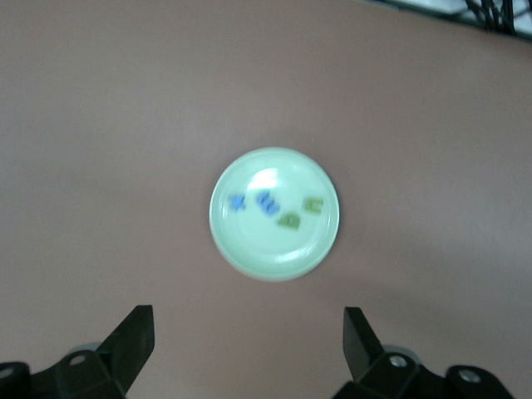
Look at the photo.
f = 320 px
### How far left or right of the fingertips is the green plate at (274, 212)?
1.9 centimetres right.

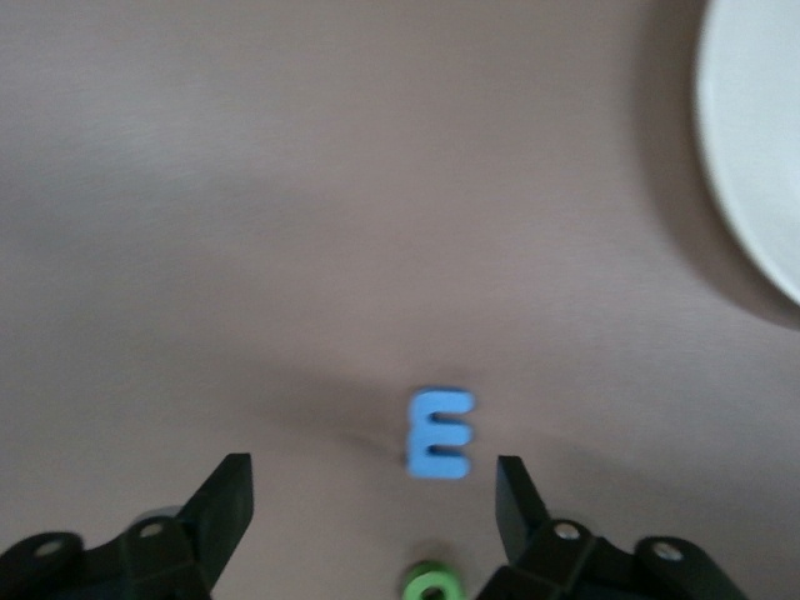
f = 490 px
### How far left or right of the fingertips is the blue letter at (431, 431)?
2.2 centimetres right.

